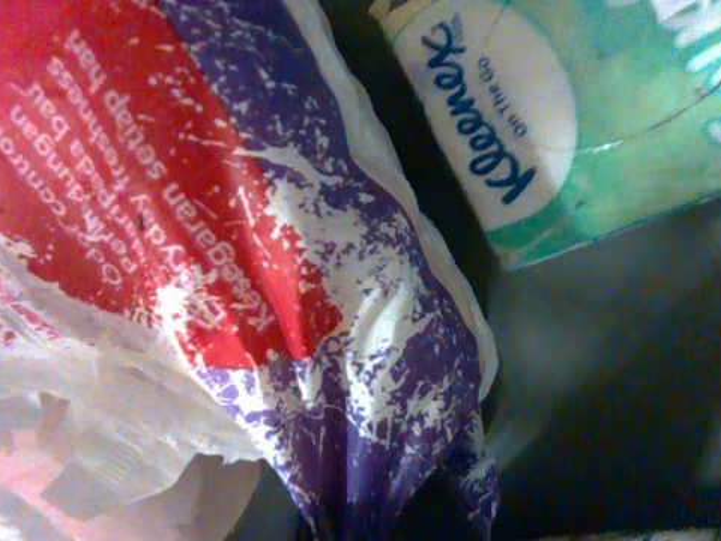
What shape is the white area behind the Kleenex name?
Rounded, like an oval
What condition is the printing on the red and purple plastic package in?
The printing is worn and flaking, with many white scratches and patches showing through.
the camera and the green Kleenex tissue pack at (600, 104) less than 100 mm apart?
yes
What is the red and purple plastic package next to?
It is next to a green Kleenex pack, which lies to its right.
